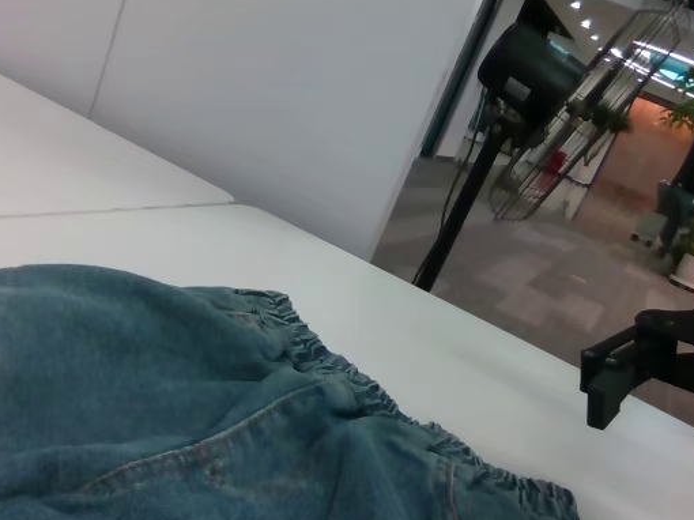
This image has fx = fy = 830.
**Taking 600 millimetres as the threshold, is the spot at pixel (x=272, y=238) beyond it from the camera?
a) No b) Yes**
b

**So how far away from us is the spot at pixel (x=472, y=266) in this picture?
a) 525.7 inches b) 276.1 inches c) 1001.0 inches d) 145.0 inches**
d

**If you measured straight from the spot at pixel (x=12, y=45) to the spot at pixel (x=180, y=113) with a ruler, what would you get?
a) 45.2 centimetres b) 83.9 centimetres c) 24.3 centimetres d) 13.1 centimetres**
c

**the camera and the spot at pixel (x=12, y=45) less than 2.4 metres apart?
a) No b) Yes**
b

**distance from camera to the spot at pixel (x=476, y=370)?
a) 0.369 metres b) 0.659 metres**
b

